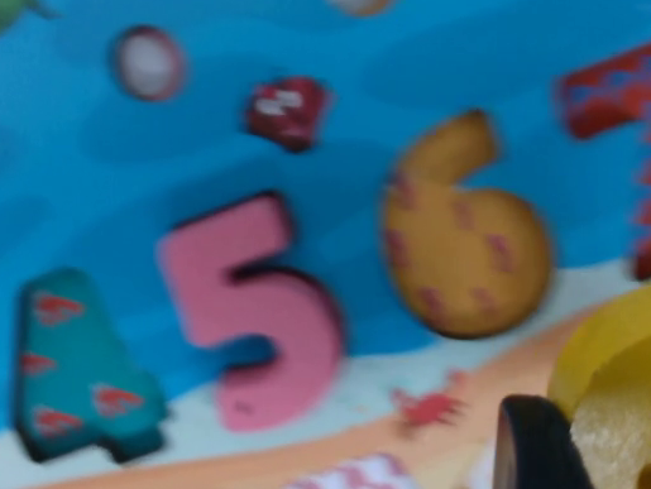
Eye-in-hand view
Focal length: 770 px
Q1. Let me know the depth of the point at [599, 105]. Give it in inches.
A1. 5.3

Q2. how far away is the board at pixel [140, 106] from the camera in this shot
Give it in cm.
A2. 13.9

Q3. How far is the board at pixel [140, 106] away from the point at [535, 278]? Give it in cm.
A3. 7.7

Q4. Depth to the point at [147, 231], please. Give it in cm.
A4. 14.2

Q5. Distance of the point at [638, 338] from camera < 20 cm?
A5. Yes

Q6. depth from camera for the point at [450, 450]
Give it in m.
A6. 0.150

